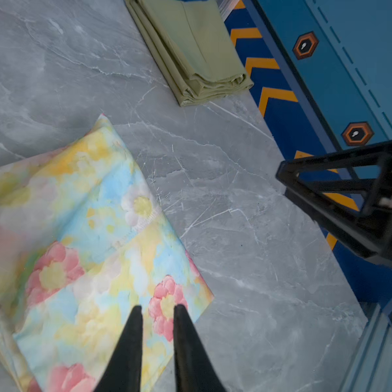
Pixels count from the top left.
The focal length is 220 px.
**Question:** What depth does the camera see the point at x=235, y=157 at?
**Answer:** about 40.6 centimetres

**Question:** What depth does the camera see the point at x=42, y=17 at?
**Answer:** about 25.8 centimetres

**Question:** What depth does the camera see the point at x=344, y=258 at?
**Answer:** about 55.7 centimetres

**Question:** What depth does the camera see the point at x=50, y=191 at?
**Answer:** about 15.9 centimetres

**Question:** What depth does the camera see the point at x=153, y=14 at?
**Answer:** about 34.2 centimetres

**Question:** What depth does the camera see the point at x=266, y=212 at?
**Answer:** about 41.0 centimetres

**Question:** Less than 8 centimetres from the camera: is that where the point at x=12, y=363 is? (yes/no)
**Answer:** no

